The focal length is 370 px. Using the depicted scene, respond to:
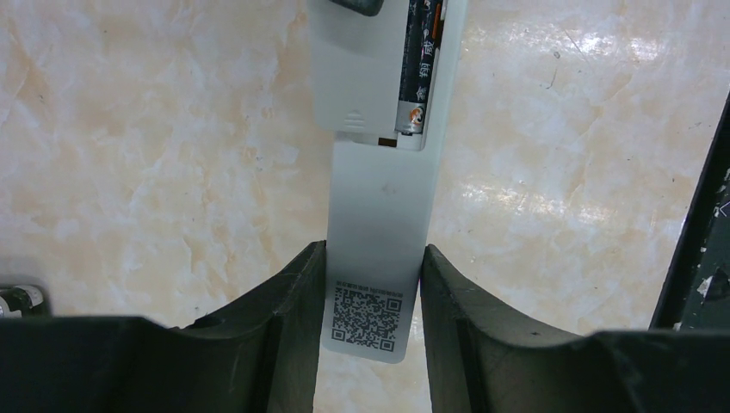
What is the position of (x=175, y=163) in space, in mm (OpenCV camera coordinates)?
(-138, -31, 261)

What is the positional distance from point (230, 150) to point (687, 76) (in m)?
0.279

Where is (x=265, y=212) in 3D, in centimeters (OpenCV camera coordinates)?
(-7.2, 0.4, 25.5)

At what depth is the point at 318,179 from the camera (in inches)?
9.69

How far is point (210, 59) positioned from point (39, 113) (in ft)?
0.471

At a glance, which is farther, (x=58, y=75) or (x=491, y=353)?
(x=58, y=75)

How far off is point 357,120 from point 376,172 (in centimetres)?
1.7

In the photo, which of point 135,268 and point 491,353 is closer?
point 491,353

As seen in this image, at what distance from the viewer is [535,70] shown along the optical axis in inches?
8.53

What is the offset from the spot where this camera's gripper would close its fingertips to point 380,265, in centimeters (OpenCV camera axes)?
(0.3, 0.1, -1.8)

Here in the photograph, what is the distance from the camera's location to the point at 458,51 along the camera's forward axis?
10.5cm

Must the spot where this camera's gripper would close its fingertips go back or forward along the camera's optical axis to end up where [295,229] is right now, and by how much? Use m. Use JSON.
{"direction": "forward", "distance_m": 0.104}

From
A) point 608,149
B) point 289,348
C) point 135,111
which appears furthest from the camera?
point 135,111

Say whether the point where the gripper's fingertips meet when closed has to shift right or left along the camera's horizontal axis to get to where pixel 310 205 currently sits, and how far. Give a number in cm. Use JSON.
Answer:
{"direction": "left", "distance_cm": 4.1}

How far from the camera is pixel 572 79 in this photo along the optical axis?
21.4cm

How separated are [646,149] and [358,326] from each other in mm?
196

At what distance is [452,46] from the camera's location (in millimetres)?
104

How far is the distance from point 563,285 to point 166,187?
0.906 ft

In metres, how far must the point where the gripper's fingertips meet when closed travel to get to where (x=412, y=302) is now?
0.026

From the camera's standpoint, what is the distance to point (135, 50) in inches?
9.97

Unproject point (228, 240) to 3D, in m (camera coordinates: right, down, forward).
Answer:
(-0.101, 0.024, 0.263)

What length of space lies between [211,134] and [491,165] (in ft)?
0.612

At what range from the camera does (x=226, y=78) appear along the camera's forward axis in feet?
0.807

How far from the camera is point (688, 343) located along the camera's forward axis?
0.032 m

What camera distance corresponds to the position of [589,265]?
0.746 feet

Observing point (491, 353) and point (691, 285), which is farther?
point (691, 285)

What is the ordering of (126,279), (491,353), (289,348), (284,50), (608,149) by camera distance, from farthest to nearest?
(126,279) → (284,50) → (608,149) → (289,348) → (491,353)
